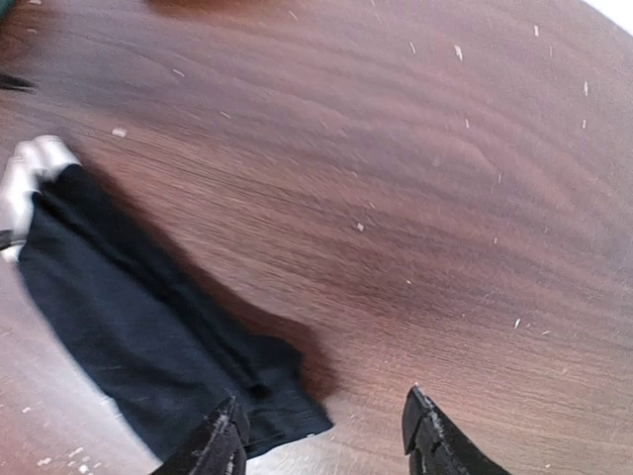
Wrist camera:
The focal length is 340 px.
Looking through the camera, the black fabric at 147,340 is about 15 centimetres away.
From the camera's viewpoint, the closer of the spot at 286,390 and the spot at 148,18 is the spot at 286,390.
The z-distance from the camera to the spot at 294,100 is 18 centimetres.
The 3D distance between the black fabric at 147,340 and the spot at 536,47 comes to 32 centimetres.
The camera sees the spot at 536,47 at a depth of 19 centimetres.
Relative to the camera, the spot at 50,354 sits at a depth of 16 centimetres.
The range from the camera to the spot at 391,333 is 17 centimetres.
Measured from the camera, the spot at 200,381 is 15 centimetres away.
